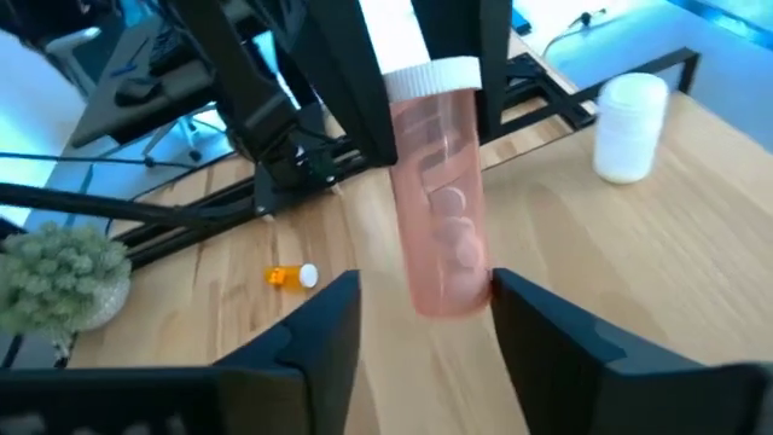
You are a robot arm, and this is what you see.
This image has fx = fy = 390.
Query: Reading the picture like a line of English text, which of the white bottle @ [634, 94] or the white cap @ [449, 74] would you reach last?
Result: The white bottle.
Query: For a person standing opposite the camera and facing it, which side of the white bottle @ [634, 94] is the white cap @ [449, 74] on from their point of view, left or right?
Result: Right.
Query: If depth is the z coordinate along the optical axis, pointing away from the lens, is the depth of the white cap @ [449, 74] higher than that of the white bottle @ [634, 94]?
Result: No.
